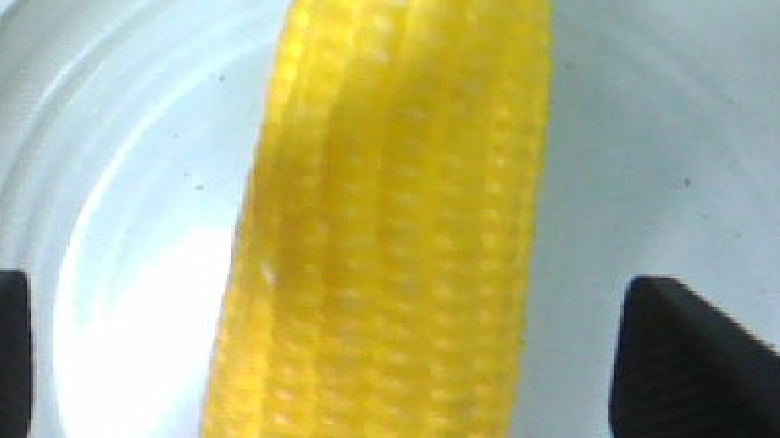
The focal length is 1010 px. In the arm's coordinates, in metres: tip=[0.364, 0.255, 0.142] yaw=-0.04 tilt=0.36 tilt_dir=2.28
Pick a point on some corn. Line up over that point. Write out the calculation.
Corn: at (369, 330)
Going straight down, the gripper lands at: (365, 300)
Error right in the image: about 0.001 m
Error up in the image: about -0.004 m
Image right, in the arm's axes = (cos(yaw), sin(yaw)) = (cos(-0.04), sin(-0.04)) = (0.999, -0.040)
Image up, in the arm's axes = (-sin(yaw), cos(yaw)) = (0.040, 0.999)
Move = error right * image right + error up * image up = 0.001 * (0.999, -0.040) + (-0.004) * (0.040, 0.999) = (0.001, -0.004) m
Goal = tip + move = (0.364, 0.255) + (0.001, -0.004) = (0.365, 0.251) m
Length of the move = sqrt(0.001^2 + (-0.004)^2) = 0.004 m
Lined up to begin with (within 0.02 m)? 0.004 < 0.02, so yes
